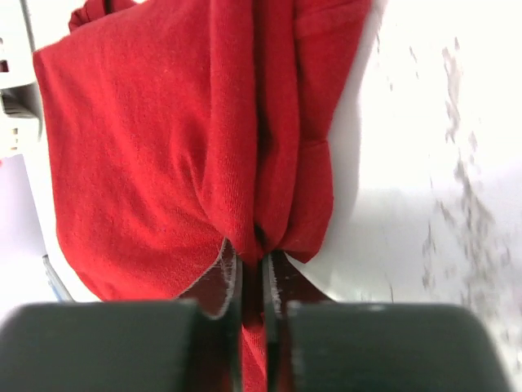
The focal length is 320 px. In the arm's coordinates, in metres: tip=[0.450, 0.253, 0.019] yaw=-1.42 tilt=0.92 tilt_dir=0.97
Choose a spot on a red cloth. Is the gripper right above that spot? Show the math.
Red cloth: pixel (189, 108)
Where the gripper would land: (268, 235)
Offset right in the image ~ -0.022 m
Offset up in the image ~ 0.060 m
Image right, in the arm's axes = (cos(yaw), sin(yaw)) = (cos(-1.42), sin(-1.42)) = (0.150, -0.989)
Image up, in the arm's axes = (-sin(yaw), cos(yaw)) = (0.989, 0.150)
Move = offset right * image right + offset up * image up = -0.022 * (0.150, -0.989) + 0.060 * (0.989, 0.150) = (0.056, 0.031) m
Goal = tip + move = (0.450, 0.253) + (0.056, 0.031) = (0.506, 0.284) m
Distance to move = sqrt(0.056**2 + 0.031**2) = 0.064 m
Lined up (within 0.02 m)? 0.064 >= 0.02, so no
